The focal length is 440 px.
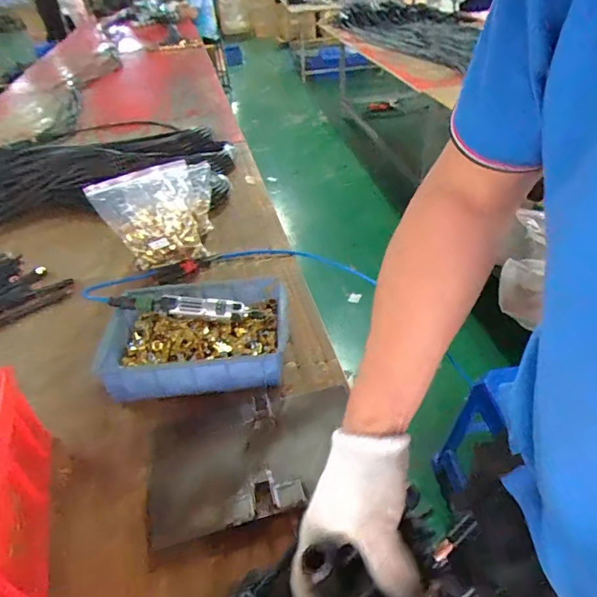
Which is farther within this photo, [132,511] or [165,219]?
[165,219]

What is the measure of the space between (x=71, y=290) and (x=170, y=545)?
629mm

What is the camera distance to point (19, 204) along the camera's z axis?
48.92 inches

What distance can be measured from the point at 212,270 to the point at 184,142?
24.65 inches

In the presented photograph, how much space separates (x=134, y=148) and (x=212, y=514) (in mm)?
1137

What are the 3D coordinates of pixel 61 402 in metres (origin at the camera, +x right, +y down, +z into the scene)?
(-0.378, 0.166, 0.702)

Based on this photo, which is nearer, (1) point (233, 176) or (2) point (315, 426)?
(2) point (315, 426)

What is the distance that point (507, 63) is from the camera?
0.977 feet

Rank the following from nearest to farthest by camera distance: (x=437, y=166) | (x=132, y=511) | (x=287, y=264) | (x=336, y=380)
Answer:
(x=437, y=166), (x=132, y=511), (x=336, y=380), (x=287, y=264)

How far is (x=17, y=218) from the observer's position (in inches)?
48.39

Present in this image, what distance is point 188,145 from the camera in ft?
4.60

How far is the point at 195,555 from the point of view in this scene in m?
0.52

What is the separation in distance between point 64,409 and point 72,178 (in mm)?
837

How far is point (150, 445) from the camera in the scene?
2.059 ft

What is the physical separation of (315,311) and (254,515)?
15.02 inches

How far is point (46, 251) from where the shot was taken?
39.98 inches

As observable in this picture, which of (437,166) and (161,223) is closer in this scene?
(437,166)

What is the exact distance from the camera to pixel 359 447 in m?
0.35

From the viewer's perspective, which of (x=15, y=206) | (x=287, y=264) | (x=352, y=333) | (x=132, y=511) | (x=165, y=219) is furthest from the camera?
(x=352, y=333)

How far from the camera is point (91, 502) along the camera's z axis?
0.57 m

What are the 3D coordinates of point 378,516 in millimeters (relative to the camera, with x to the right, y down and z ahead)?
(59, 159, 320)

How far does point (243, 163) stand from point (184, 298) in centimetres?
75.5

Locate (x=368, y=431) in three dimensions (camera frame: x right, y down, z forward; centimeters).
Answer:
(5.6, 10.7, 35.2)
